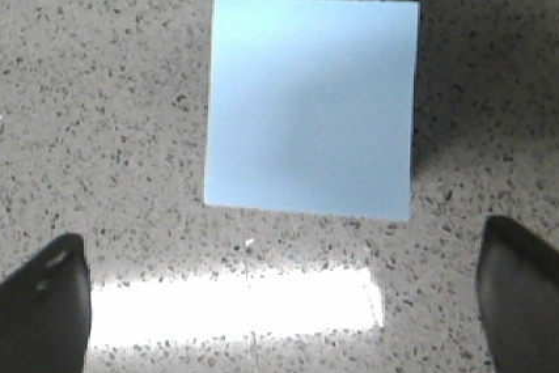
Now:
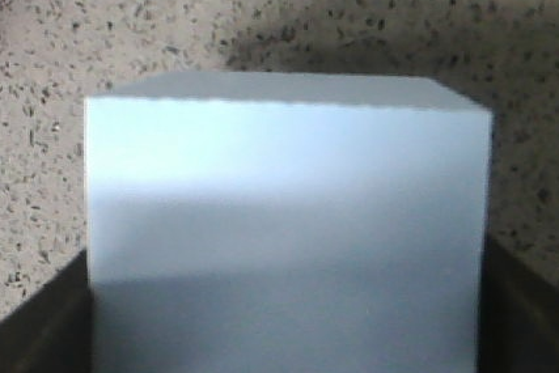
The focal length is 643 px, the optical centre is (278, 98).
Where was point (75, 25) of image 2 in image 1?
out of view
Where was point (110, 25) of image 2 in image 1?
out of view
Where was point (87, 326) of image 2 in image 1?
on the gripper
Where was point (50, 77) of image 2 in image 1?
out of view
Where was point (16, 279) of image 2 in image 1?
out of view
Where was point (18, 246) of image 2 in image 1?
out of view
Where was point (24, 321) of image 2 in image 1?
on the gripper
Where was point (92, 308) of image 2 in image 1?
on the gripper
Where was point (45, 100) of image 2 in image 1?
out of view
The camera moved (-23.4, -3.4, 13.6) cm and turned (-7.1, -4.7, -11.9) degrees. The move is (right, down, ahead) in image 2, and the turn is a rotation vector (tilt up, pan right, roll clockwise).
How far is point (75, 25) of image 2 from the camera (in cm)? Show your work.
Match in image 1: out of view, so can't triangulate
Depth by eye ≈ 18.2 cm
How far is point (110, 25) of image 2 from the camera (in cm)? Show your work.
Match in image 1: out of view, so can't triangulate
Depth by eye ≈ 17.9 cm
